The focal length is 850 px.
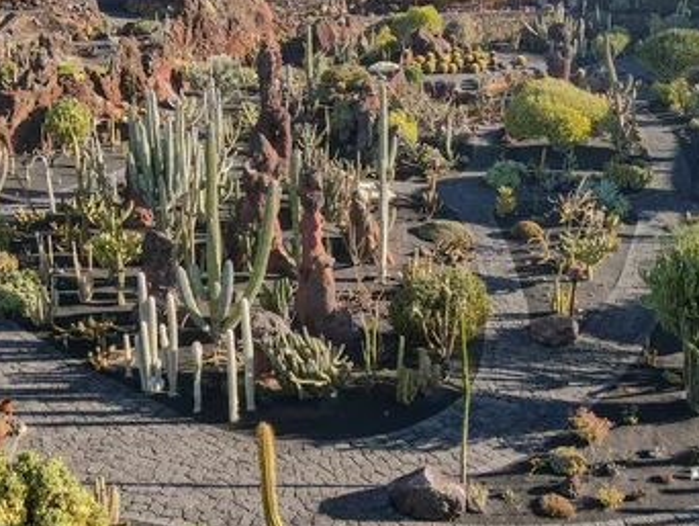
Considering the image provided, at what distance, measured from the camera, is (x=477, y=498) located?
11.7 meters

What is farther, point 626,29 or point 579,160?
point 626,29

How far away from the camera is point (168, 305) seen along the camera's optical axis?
43.1 ft

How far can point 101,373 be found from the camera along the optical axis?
14455 millimetres

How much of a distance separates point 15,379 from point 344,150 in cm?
1419

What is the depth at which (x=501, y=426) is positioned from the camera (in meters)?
13.5

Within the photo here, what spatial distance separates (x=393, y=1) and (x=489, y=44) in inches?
260

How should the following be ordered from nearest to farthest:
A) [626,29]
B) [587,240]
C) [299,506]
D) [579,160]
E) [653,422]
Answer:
[299,506] < [653,422] < [587,240] < [579,160] < [626,29]

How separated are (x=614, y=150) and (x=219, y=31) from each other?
57.3ft

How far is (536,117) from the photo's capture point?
81.5 ft

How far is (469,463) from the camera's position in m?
12.6

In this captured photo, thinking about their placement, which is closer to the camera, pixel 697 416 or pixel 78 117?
pixel 697 416

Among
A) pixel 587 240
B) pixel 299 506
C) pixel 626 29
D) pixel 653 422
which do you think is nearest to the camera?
pixel 299 506

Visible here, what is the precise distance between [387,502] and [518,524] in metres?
1.74

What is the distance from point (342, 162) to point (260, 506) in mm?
13694

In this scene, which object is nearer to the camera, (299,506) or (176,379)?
(299,506)

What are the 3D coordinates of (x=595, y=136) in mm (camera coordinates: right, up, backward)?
(8457, 4382, -29528)

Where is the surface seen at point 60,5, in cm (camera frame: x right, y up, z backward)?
(-1437, 1280, -4101)

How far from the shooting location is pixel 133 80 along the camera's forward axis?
28.7 m

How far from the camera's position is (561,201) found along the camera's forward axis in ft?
73.2

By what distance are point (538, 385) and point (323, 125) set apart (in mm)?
15390

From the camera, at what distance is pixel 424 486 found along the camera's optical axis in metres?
11.5

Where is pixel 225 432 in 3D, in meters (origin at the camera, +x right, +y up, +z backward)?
(-1.90, -2.58, -13.03)
